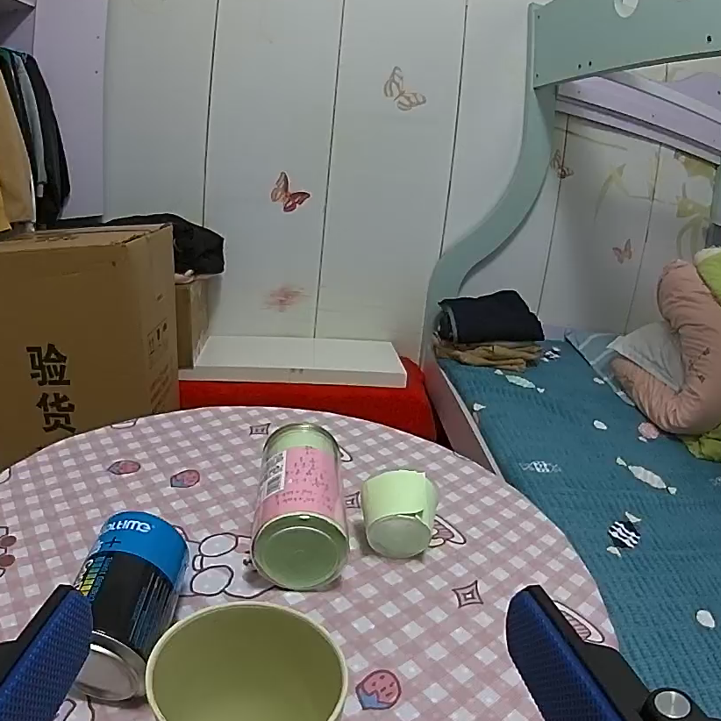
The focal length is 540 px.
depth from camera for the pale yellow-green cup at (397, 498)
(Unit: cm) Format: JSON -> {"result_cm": 39.2}
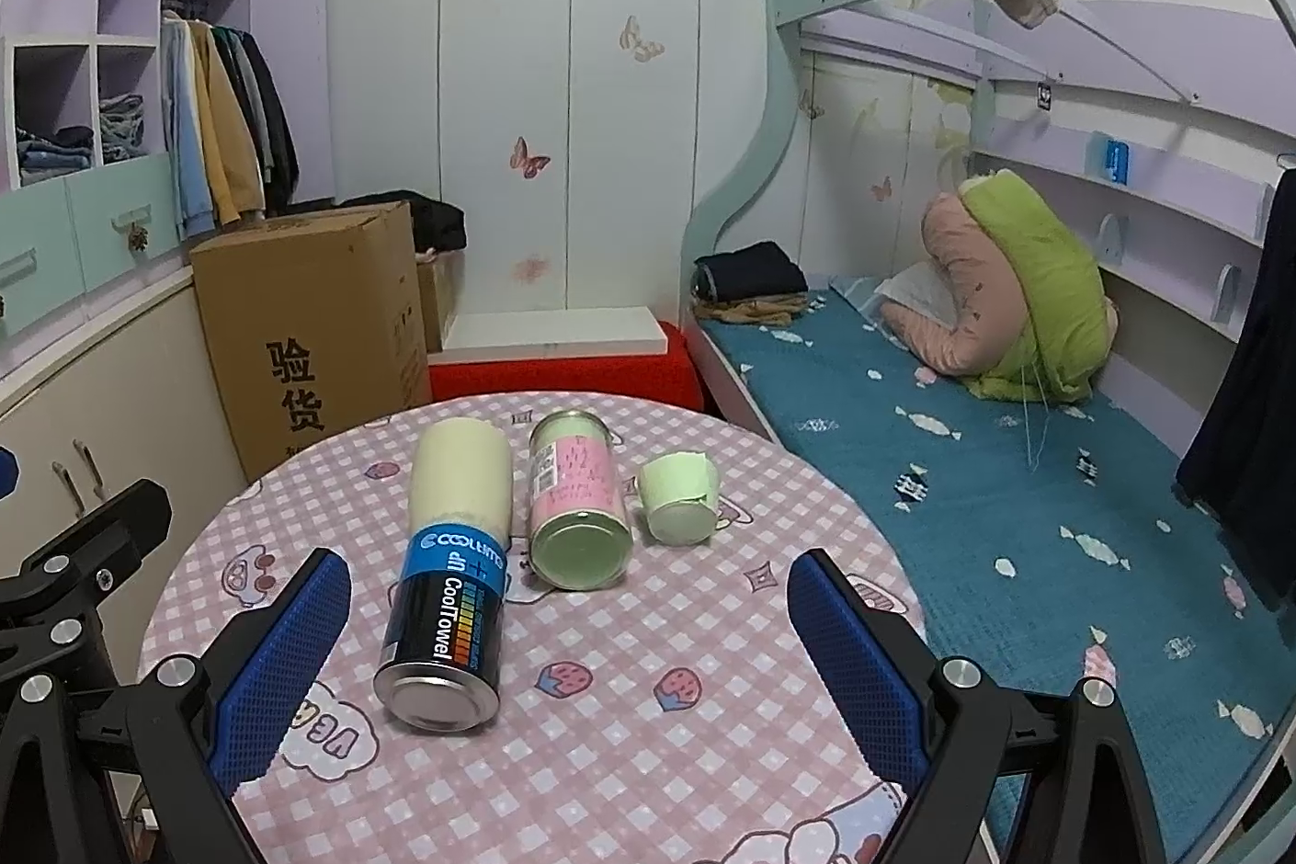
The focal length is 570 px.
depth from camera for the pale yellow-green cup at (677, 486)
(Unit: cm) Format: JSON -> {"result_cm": 38.1}
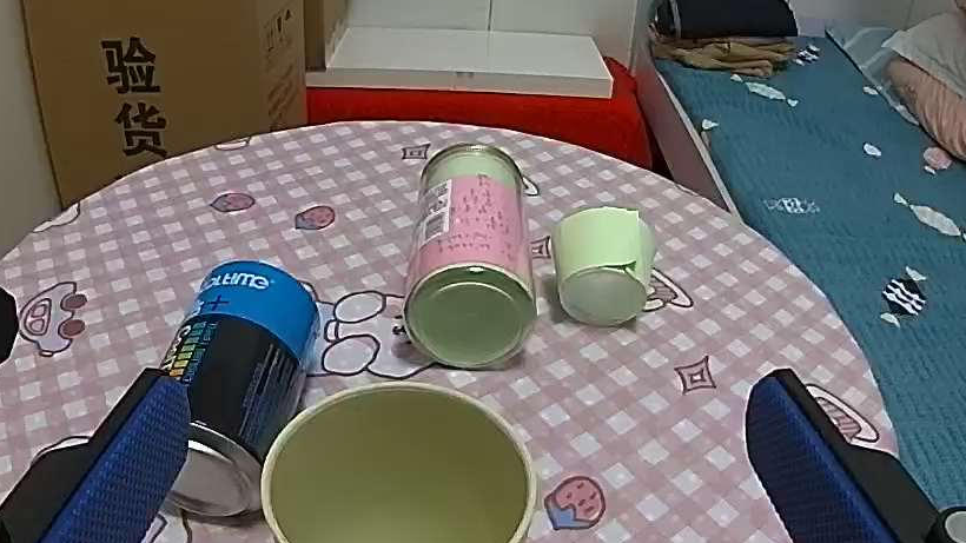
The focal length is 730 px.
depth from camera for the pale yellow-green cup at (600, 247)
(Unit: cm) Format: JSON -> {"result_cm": 39.1}
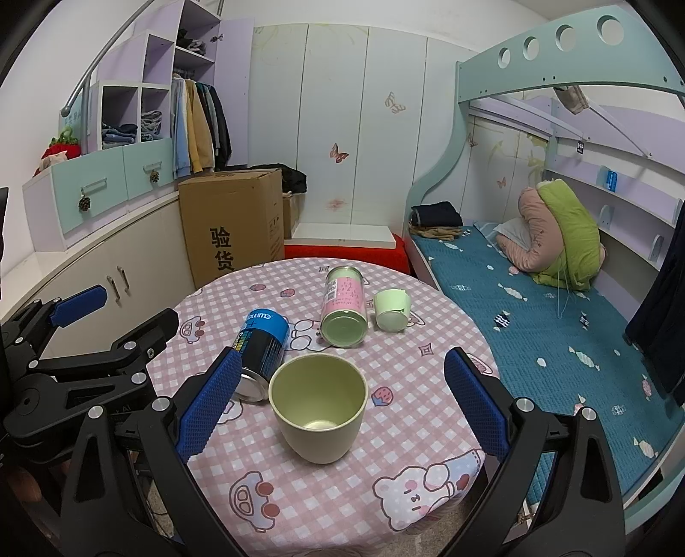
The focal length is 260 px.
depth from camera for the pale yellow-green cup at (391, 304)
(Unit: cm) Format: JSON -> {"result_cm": 39.0}
